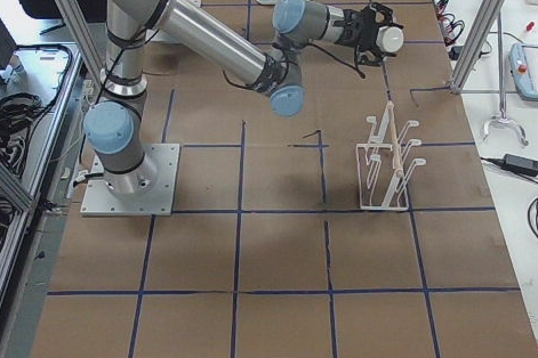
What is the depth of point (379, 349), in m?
0.99
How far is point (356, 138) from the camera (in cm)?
130.4
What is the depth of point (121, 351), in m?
0.99
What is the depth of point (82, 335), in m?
1.01
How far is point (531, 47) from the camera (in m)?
1.58
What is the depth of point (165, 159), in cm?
126.0
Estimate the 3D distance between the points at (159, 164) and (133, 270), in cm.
33.2
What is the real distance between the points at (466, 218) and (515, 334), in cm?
32.6
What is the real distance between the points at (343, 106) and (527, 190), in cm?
62.8
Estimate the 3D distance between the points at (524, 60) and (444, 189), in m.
0.73
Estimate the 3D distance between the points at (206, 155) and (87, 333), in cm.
59.6
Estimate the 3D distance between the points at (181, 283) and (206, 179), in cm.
32.9
